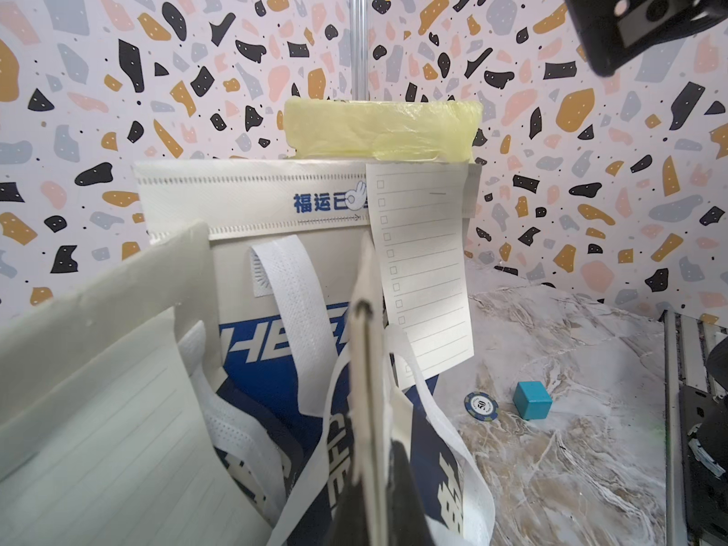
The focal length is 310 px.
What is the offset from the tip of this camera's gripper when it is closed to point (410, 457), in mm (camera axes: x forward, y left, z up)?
(19, -12, -11)

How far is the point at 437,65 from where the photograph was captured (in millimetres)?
661

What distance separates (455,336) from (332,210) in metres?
0.112

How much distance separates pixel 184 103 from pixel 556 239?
28.30 inches

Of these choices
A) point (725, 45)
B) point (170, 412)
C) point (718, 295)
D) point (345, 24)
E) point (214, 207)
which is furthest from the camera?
point (345, 24)

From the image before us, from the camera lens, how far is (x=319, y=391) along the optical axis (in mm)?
172

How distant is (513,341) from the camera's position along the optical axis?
45.7 cm

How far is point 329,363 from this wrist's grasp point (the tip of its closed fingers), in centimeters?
8.1

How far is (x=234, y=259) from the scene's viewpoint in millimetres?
171

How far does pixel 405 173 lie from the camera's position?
0.187 metres

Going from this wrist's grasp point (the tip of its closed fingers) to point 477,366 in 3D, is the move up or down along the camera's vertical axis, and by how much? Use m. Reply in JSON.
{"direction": "down", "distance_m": 0.069}

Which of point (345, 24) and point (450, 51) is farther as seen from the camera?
point (345, 24)

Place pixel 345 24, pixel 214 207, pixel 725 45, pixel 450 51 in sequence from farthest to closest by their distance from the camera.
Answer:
pixel 345 24
pixel 450 51
pixel 725 45
pixel 214 207

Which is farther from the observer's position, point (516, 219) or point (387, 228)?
point (516, 219)

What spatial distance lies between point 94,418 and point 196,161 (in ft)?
0.345

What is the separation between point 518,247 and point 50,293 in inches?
32.31

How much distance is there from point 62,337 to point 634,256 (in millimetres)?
718

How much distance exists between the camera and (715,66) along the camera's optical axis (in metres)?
0.406

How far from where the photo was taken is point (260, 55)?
607 millimetres

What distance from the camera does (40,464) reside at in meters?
0.092

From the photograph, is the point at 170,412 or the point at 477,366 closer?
the point at 170,412

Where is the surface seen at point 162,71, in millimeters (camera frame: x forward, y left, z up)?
(509, 311, 292)

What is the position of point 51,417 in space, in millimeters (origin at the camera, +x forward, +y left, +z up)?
(95, 92, -40)

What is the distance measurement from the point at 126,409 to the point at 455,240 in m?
0.183

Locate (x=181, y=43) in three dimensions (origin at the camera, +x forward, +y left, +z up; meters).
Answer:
(0.517, 0.285, 0.338)

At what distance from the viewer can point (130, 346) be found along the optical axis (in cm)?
11.7

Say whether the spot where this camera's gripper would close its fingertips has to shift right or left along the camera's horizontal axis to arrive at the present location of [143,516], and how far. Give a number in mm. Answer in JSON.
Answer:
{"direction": "left", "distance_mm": 82}
